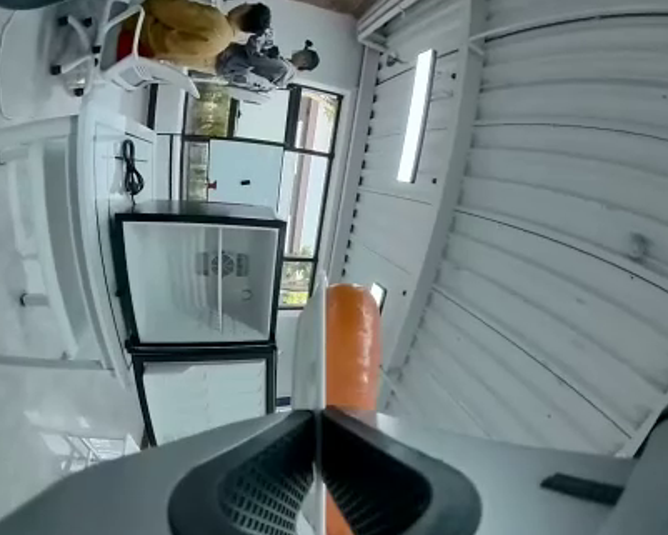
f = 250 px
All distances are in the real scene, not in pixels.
Input: What's the distance between the point at (540, 257) and the point at (425, 224)?
Output: Approx. 1.23 metres
Input: How far into the scene is the point at (517, 267), counting from the camera?
Output: Approx. 1.67 metres
Input: The point at (225, 142) or the point at (425, 224): which one is farther away from the camera?
Output: The point at (225, 142)
Input: Which one is more in the foreground, the point at (540, 257) or the point at (403, 344)?
Output: The point at (540, 257)
Input: Need the farther of the point at (135, 357) and the point at (165, 267) from the camera.
Output: The point at (165, 267)
Input: Distance from the point at (135, 357) to the point at (517, 267)?
Output: Approx. 2.25 metres
Input: The point at (225, 142) and the point at (403, 344): distance?
Output: Approx. 3.40 metres
